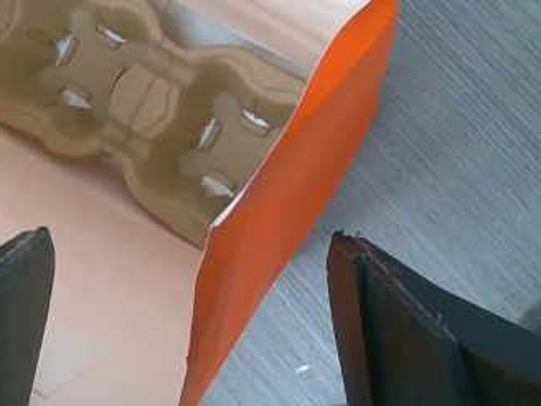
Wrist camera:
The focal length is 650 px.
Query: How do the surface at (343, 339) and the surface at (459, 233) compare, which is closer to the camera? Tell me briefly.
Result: Closer: the surface at (343, 339)
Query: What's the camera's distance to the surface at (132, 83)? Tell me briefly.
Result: Around 14.8 inches.
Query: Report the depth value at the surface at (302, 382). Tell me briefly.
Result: I'd estimate 15.6 inches.
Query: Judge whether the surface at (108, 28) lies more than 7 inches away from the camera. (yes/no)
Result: yes
